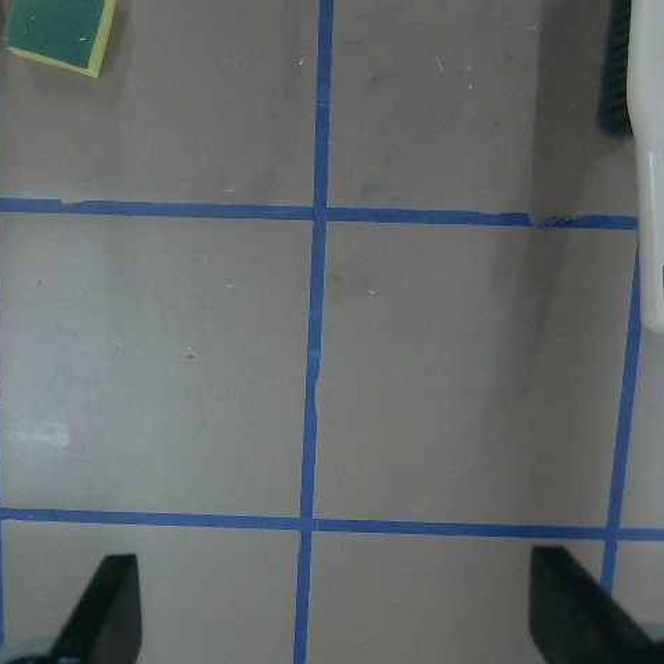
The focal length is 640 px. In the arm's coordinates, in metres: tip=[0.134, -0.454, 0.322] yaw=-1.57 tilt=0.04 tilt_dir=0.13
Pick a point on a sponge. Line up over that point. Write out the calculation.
Sponge: pixel (62, 33)
Going straight down, the gripper lands at: (305, 382)
Offset right in the image ≈ -0.160 m
Offset up in the image ≈ 0.249 m
Image right, in the arm's axes = (cos(yaw), sin(yaw)) = (cos(-1.57), sin(-1.57)) = (0.001, -1.000)
Image up, in the arm's axes = (-sin(yaw), cos(yaw)) = (1.000, 0.001)
Move = offset right · image right + offset up · image up = -0.160 · (0.001, -1.000) + 0.249 · (1.000, 0.001) = (0.249, 0.160) m
Target = tip + move = (0.134, -0.454) + (0.249, 0.160) = (0.383, -0.294) m
Distance to move = √(0.249² + 0.160²) = 0.296 m
Lined up before moving (within 0.02 m)? 0.296 ≥ 0.02, so no
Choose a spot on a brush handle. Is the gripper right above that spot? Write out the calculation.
Brush handle: pixel (661, 24)
Going straight down, the gripper lands at: (305, 382)
Offset right in the image ≈ 0.229 m
Offset up in the image ≈ 0.230 m
Image right, in the arm's axes = (cos(yaw), sin(yaw)) = (cos(-1.57), sin(-1.57)) = (0.001, -1.000)
Image up, in the arm's axes = (-sin(yaw), cos(yaw)) = (1.000, 0.001)
Move = offset right · image right + offset up · image up = 0.229 · (0.001, -1.000) + 0.230 · (1.000, 0.001) = (0.230, -0.229) m
Target = tip + move = (0.134, -0.454) + (0.230, -0.229) = (0.364, -0.683) m
Distance to move = √(0.230² + (-0.229)²) = 0.325 m
Lined up (within 0.02 m)? 0.325 ≥ 0.02, so no
